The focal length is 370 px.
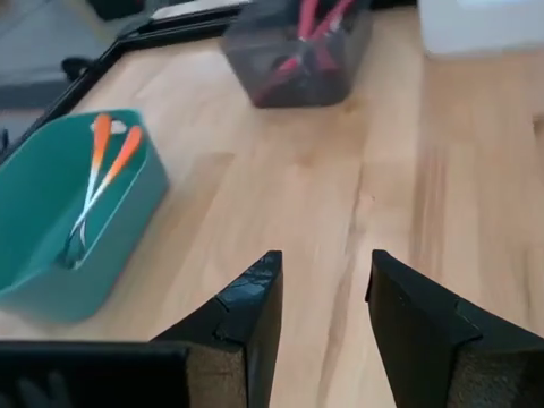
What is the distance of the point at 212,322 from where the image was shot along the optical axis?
0.214 feet

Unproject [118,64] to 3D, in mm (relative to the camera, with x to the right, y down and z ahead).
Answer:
(-281, -256, 683)

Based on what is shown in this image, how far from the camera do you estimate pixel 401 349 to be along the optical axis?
77 mm

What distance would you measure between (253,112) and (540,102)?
294 millimetres

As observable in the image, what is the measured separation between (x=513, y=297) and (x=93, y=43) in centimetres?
395.9

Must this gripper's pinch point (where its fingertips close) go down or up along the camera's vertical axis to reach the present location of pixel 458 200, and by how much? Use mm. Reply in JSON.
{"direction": "up", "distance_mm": 23}

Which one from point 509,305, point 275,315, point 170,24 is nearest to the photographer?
point 275,315

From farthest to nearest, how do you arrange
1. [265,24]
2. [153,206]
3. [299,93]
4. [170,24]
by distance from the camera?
[170,24] → [265,24] → [299,93] → [153,206]

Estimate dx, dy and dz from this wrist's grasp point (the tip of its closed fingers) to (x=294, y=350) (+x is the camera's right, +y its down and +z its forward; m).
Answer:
(0.000, 0.079, 0.137)

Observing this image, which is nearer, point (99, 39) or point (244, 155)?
point (244, 155)

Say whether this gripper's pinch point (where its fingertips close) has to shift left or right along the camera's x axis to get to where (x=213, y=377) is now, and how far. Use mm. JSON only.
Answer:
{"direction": "left", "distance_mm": 22}

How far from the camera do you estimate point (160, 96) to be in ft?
1.799

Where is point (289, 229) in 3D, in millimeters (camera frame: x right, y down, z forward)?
(15, 22, 315)

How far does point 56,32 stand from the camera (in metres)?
3.976

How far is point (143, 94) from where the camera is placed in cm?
57.1

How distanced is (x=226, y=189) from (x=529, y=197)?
0.262m

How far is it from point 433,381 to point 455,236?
22.6cm

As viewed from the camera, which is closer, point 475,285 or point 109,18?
point 475,285

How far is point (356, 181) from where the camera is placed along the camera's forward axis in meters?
0.326

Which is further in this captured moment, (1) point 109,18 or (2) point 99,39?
(1) point 109,18

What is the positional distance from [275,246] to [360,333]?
0.331 ft

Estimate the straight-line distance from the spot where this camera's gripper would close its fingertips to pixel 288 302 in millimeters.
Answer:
171

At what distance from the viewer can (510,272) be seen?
0.234 m

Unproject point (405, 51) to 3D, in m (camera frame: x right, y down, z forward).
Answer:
(0.161, -0.185, 0.438)

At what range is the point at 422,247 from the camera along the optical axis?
26.6 cm

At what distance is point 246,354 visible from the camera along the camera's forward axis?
6.1 centimetres

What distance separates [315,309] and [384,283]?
0.601ft
